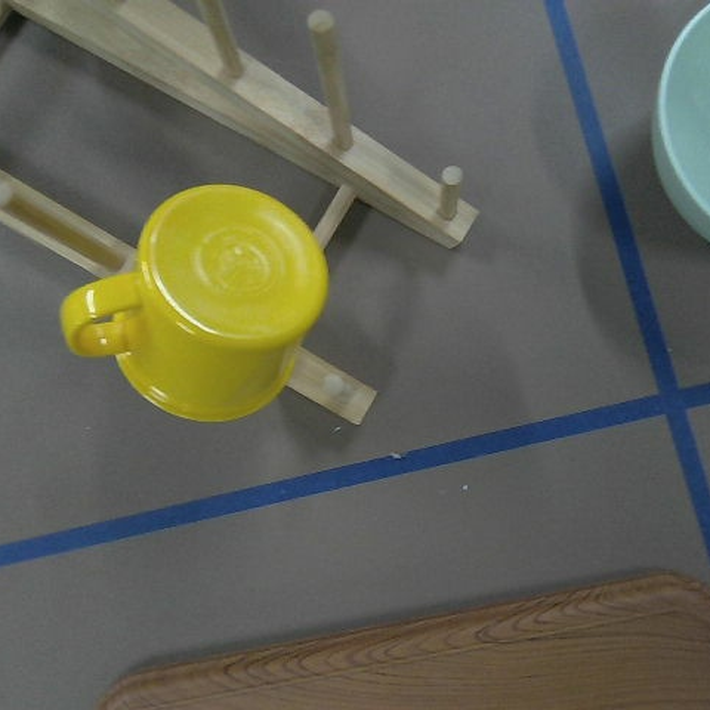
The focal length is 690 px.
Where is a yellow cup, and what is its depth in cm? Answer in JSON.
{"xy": [203, 326], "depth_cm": 22.5}
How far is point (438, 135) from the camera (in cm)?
35.1
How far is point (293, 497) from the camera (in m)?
0.330
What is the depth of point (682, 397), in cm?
33.1
